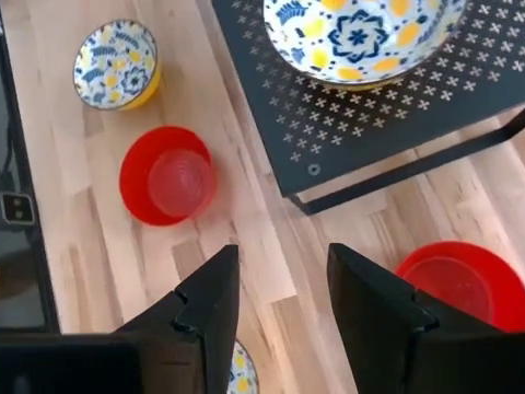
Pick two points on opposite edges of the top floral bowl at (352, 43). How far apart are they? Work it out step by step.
Actual size ≈ 10.3 cm
Opposite edges: (273, 43), (441, 43)
Size in the image = 441 - 273 = 168 px
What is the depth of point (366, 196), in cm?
39.7
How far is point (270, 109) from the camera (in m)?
0.28
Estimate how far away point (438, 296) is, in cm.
36.2
